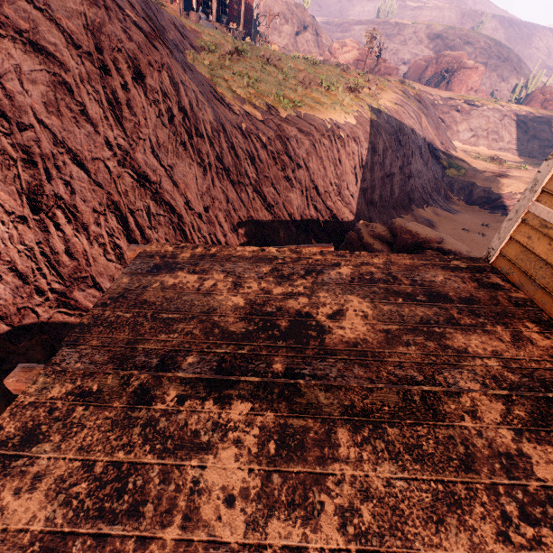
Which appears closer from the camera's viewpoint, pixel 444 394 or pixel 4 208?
pixel 444 394

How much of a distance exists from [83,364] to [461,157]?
105 feet

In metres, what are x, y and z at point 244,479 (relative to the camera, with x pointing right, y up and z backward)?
(-0.18, -1.12, -1.61)

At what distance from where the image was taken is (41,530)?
139 cm

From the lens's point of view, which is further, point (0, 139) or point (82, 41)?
point (82, 41)

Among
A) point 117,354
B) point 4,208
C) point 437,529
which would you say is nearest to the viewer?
point 437,529

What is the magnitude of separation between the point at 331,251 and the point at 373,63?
145 ft

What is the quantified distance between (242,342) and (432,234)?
1026cm

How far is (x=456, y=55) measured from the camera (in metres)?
44.8

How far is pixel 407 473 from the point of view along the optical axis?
1.67 meters

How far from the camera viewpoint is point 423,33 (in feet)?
197

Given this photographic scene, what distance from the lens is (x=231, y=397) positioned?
203cm

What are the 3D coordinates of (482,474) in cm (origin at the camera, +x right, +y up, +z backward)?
(118, -114, -168)

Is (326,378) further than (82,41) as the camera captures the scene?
No

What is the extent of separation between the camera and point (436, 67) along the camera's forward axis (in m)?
46.1

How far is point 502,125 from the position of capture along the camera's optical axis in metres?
36.2

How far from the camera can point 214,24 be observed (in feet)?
66.3

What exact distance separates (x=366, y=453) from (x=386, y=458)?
0.38 feet

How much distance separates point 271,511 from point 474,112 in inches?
1931

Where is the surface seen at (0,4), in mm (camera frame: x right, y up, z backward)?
(-6402, 6317, -6567)

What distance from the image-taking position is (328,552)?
1.38 metres

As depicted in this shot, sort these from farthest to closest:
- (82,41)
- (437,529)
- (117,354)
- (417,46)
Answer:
(417,46)
(82,41)
(117,354)
(437,529)

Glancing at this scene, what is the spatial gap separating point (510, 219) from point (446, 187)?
2184 cm
